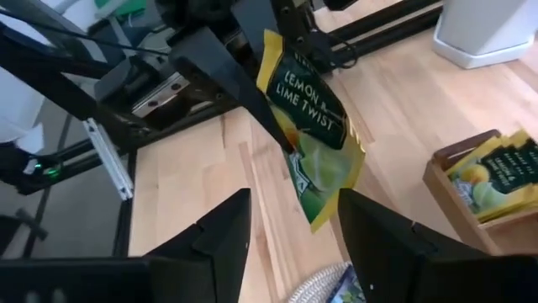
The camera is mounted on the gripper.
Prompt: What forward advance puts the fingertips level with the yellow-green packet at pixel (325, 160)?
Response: roughly 0.01 m

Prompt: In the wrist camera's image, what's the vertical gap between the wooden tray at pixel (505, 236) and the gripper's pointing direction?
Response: 0.13 m down

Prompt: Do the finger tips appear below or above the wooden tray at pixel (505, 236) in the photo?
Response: above

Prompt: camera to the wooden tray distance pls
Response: roughly 0.28 m

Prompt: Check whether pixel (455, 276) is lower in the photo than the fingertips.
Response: yes

